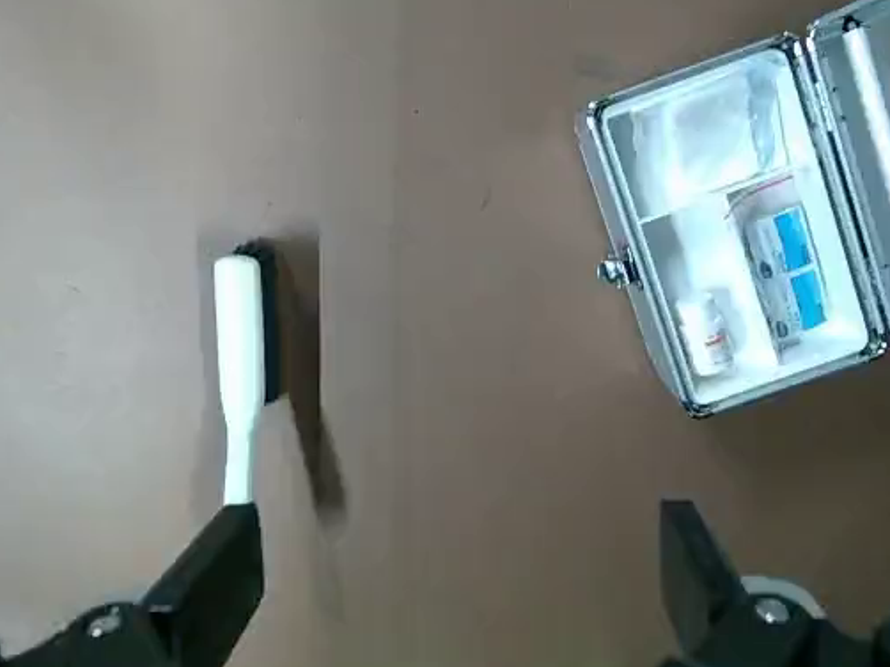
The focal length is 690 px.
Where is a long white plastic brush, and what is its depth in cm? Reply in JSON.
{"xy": [240, 307], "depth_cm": 58.3}
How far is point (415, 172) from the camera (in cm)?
61.1
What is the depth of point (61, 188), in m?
0.612
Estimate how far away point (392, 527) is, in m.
0.650
